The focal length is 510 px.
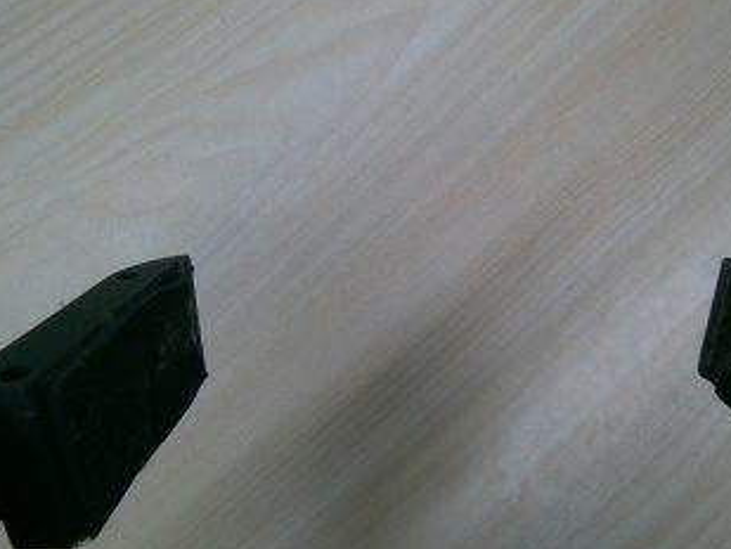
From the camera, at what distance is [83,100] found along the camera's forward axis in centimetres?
16.5

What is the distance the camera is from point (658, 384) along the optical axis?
0.146m

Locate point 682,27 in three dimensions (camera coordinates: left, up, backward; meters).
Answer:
(-0.110, 0.086, -0.166)

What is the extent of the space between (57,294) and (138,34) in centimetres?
8.5

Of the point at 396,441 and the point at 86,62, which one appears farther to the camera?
the point at 86,62

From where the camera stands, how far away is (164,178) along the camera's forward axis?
16.0cm

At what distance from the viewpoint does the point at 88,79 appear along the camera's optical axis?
0.546 feet

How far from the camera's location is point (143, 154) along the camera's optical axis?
162 mm

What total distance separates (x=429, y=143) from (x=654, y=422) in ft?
0.357

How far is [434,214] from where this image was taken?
6.16 inches

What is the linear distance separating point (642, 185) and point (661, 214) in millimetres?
11

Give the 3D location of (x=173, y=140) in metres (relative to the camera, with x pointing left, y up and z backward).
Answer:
(0.058, 0.041, -0.162)

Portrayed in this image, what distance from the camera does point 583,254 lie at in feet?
0.502

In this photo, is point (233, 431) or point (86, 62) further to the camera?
point (86, 62)

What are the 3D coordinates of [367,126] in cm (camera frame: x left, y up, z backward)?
(-0.1, 4.7, -16.2)

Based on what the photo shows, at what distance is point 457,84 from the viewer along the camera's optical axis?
164mm

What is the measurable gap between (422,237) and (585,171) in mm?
57

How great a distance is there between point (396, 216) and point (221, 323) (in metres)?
0.060

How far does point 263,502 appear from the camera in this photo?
0.472 ft

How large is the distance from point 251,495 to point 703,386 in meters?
0.136
